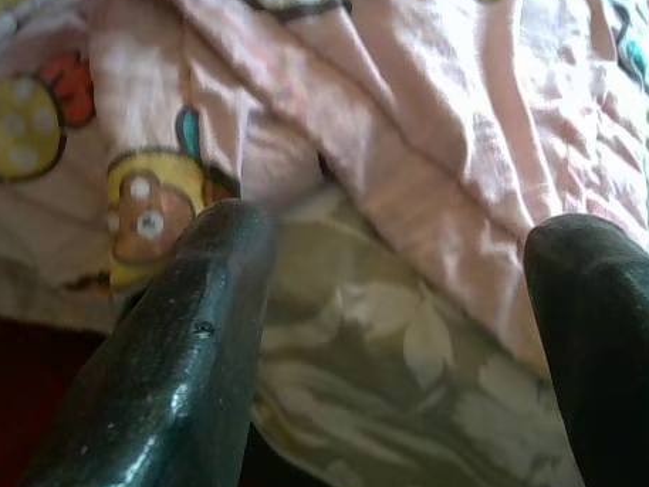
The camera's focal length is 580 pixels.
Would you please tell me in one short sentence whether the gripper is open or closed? The gripper is open.
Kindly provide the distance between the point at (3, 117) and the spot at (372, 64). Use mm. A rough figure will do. ~223 millimetres
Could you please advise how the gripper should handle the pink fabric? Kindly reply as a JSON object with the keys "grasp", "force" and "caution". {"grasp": "pinch a raised fold of the cloth between the two fingers", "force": "gentle but firm enough to stop it slipping", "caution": "lift slowly and avoid catching the other fabric underneath"}
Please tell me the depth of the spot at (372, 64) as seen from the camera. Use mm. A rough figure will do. ~349 millimetres
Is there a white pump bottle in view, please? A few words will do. No, only fabric is visible.
